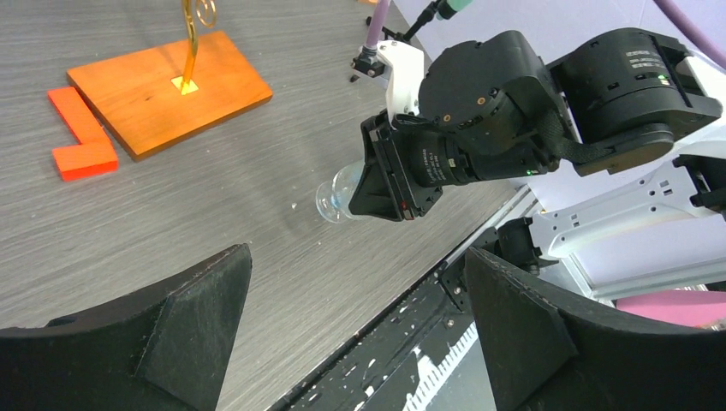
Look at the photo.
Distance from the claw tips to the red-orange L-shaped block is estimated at 36.6 cm.
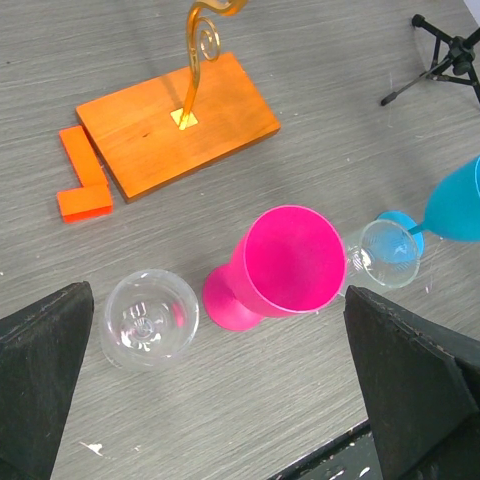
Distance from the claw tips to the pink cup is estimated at 26.0 cm.
